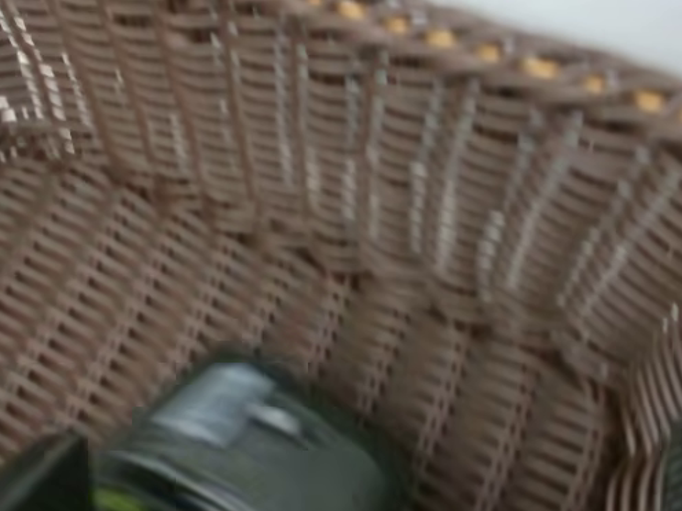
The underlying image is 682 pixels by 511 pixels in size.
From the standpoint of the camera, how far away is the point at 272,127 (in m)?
0.227

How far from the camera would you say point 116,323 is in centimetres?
26.0

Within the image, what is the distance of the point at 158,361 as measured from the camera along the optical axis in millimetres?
253

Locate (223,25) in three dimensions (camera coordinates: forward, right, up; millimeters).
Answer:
(209, -29, 58)

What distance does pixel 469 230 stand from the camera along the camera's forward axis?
0.217 metres

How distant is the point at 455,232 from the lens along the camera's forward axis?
221 millimetres

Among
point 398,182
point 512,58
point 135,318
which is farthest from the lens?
point 135,318

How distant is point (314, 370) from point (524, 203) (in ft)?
0.275

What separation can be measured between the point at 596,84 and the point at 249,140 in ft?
0.339

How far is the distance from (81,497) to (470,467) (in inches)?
5.97

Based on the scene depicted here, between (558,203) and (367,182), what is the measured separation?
0.053 metres

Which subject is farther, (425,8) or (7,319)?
(7,319)

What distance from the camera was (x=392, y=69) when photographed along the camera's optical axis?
0.627 ft

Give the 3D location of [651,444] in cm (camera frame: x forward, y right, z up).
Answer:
(10.5, 3.9, -2.4)

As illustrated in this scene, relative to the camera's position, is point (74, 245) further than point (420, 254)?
Yes

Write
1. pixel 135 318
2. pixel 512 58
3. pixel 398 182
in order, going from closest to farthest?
pixel 512 58 → pixel 398 182 → pixel 135 318

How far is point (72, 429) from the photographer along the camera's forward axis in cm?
24.7

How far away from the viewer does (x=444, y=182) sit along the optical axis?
0.209m

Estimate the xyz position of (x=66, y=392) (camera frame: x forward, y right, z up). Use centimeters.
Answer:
(25.2, -8.3, -4.1)

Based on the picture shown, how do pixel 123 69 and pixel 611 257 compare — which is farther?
pixel 123 69

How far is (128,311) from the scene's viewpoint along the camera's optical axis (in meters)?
0.262

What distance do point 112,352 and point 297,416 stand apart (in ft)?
0.251

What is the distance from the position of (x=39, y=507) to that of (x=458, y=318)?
0.168 m
